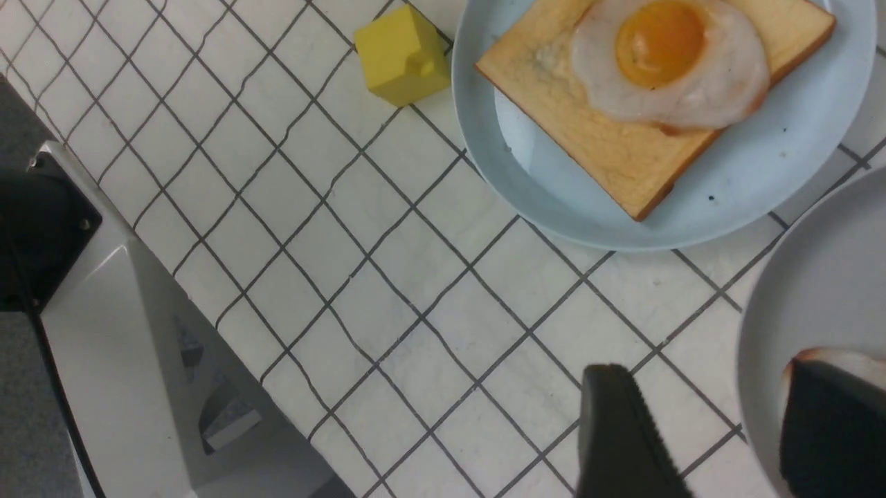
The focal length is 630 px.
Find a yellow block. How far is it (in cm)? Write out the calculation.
Pixel: (398, 42)
Edge pixels: (364, 73), (438, 40)
Span in the image = sqrt((438 - 364)^2 + (73 - 40)^2) = 81 px
Real span ≈ 4.5 cm
Distance from the camera = focal length * real span / span in the image = 630 * 4.5 / 81 = 35.0 cm
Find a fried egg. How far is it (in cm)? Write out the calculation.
Pixel: (668, 56)
Edge pixels: (572, 65), (767, 65)
Span in the image = 767 - 572 = 195 px
Real span ≈ 8.4 cm
Distance from the camera = focal length * real span / span in the image = 630 * 8.4 / 195 = 27.1 cm
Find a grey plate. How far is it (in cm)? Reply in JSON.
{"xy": [817, 306], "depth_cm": 27.2}
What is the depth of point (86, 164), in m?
0.46
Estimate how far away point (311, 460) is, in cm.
59.2
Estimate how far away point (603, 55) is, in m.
0.30
